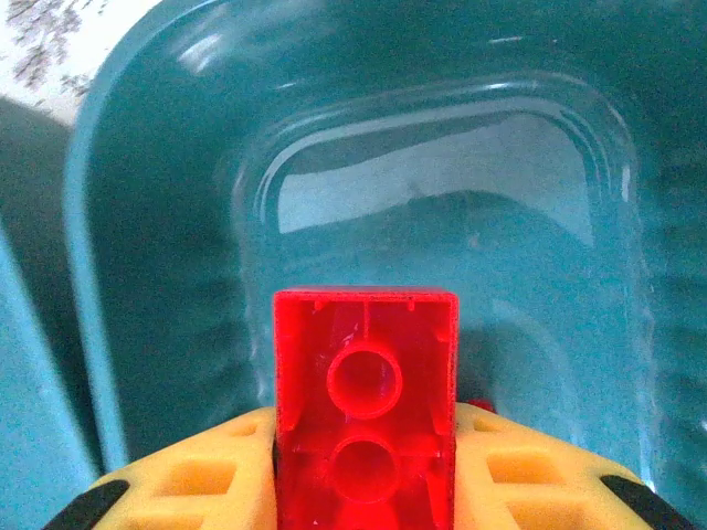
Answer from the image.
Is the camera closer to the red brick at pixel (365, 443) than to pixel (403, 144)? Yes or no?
Yes.
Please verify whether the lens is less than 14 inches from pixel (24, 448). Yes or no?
Yes.
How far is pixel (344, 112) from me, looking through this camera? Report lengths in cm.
13.9 centimetres.
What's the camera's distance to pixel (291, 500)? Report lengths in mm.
58 millimetres.
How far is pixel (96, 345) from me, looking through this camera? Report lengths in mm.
101 millimetres.
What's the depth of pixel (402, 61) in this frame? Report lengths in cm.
12.1 centimetres.
